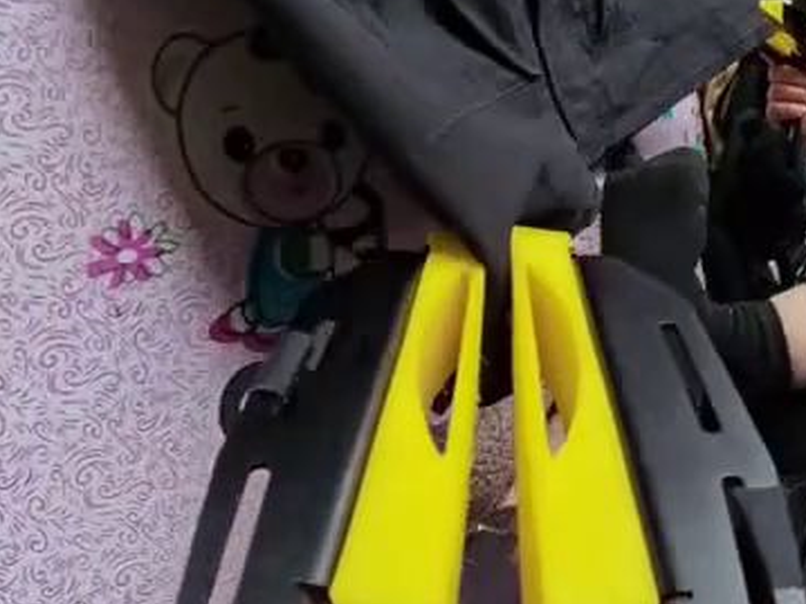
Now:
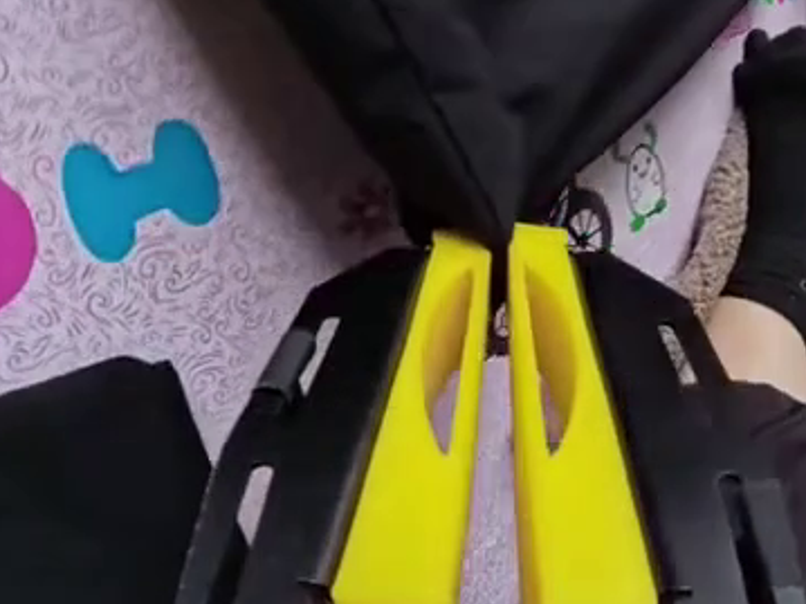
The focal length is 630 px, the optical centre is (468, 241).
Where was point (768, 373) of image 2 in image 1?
hidden
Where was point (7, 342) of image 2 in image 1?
out of view
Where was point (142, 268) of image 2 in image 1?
out of view
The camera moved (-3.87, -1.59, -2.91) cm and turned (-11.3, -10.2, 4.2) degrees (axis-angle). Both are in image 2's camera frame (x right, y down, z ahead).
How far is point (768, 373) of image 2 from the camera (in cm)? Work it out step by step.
Match in image 1: hidden, so can't triangulate
Depth ~ 35.2 cm
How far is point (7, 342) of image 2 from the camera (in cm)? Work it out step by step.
Match in image 1: out of view, so can't triangulate
Depth ~ 13.6 cm
